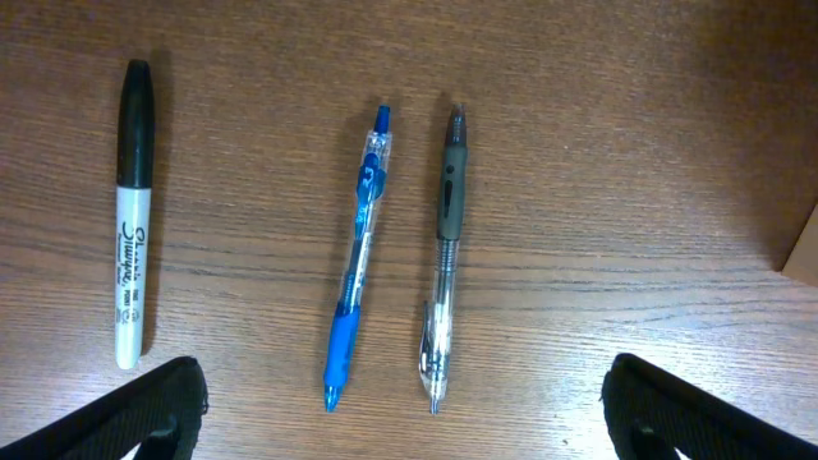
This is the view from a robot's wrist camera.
Cropping in from just one edge, from which edge, bottom or top, would the black-capped white marker near column 134, row 142 survive longer than the grey pen near column 439, row 308? Return JSON. -> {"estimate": "bottom"}
Moving the black-capped white marker near column 134, row 142 which way, right or left, would make it more off-centre in the picture? Return JSON. -> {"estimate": "left"}
If the black-capped white marker near column 134, row 142 were knocked straight sideways toward the farther of the photo's left and right edges, which edge would it head for, left or right? Return JSON. -> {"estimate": "right"}
With scissors working down from the picture's top, which of the grey pen near column 439, row 308 or the blue pen near column 378, row 136 do they reach first? Return JSON. -> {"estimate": "the blue pen"}
